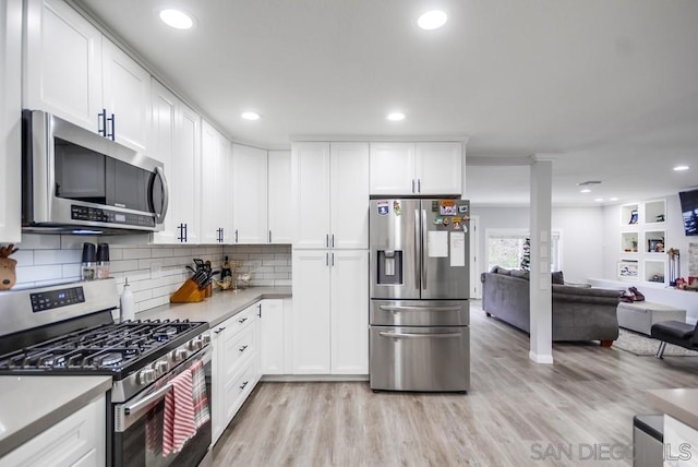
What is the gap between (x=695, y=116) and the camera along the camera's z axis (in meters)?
2.64

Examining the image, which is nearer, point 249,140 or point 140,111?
point 140,111

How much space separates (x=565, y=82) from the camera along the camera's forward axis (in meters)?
2.11

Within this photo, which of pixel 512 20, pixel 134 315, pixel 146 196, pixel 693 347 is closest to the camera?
pixel 512 20

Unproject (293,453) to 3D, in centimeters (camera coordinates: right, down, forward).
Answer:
(-37, 149, 223)

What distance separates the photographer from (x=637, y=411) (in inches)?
109

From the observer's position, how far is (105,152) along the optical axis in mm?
1489

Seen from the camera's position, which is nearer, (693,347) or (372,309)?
(372,309)

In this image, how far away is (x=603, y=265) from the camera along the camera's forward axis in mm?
8398

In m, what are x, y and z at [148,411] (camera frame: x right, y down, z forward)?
(-0.82, 0.73, 1.35)

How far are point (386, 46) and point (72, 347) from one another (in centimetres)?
204

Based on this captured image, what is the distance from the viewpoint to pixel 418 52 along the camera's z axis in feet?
5.88

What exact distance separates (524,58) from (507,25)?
358mm

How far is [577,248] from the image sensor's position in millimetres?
8484

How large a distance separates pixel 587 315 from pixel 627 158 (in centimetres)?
214

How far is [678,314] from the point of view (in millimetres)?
5156

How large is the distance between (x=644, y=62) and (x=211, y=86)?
2.64 m

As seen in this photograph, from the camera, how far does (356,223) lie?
323 cm

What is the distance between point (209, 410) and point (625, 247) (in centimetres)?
954

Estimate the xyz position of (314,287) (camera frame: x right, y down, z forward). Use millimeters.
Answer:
(-337, 530, 3223)

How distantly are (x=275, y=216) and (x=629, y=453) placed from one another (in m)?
3.46

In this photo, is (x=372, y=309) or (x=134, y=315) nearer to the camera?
(x=134, y=315)

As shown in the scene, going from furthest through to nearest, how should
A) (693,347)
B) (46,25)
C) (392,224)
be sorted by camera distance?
(693,347) > (392,224) > (46,25)
